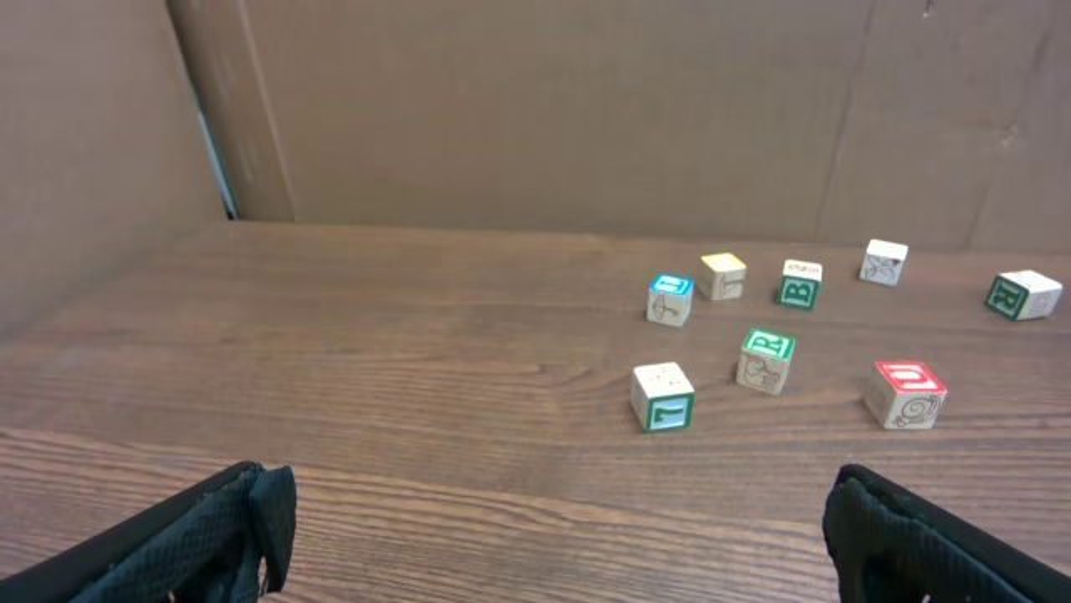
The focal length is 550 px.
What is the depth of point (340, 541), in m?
0.282
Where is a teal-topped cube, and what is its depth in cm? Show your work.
Pixel: (800, 275)
Opposite edges: (796, 306), (804, 262)
Apparent size = √((804 - 796)² + (306 - 262)²) = 45 px
True size ≈ 3.9 cm
Distance = focal length × true size / apparent size = 550 × 3.9 / 45 = 47.7 cm
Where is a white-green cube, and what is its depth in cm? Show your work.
Pixel: (663, 394)
Opposite edges: (658, 363), (666, 430)
Apparent size = √((666 - 658)² + (430 - 363)²) = 67 px
True size ≈ 4.2 cm
Distance = focal length × true size / apparent size = 550 × 4.2 / 67 = 34.5 cm
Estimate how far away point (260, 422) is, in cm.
36.5
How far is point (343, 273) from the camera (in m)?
0.559
